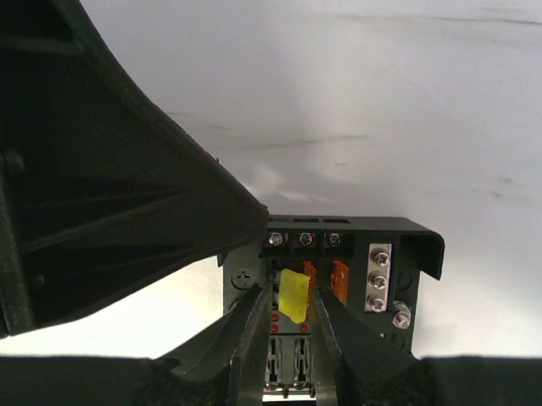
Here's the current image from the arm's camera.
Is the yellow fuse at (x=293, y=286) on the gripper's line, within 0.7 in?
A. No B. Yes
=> B
